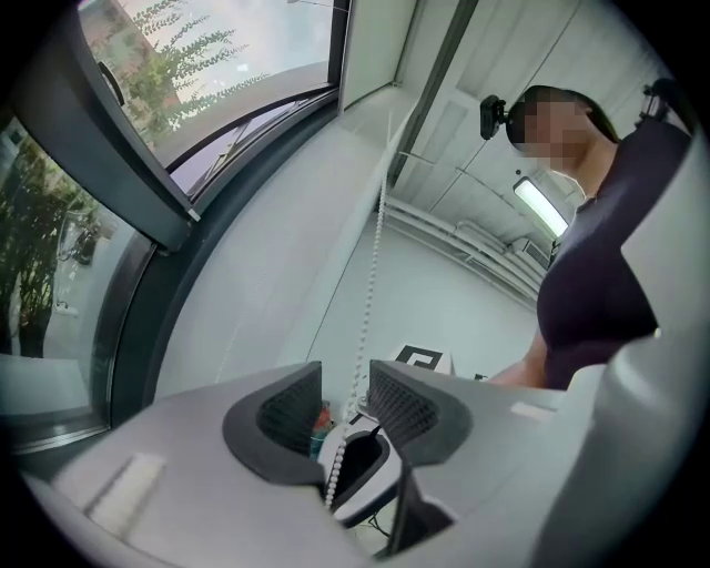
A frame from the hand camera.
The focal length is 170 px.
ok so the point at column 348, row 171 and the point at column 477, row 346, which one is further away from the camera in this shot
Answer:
the point at column 477, row 346
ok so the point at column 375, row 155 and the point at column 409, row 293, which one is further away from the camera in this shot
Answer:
the point at column 409, row 293
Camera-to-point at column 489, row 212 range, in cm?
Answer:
approximately 165 centimetres
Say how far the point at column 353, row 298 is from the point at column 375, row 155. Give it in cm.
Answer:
approximately 158 centimetres
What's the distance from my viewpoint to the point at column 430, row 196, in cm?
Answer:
approximately 188 centimetres
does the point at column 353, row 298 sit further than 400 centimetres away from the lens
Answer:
no
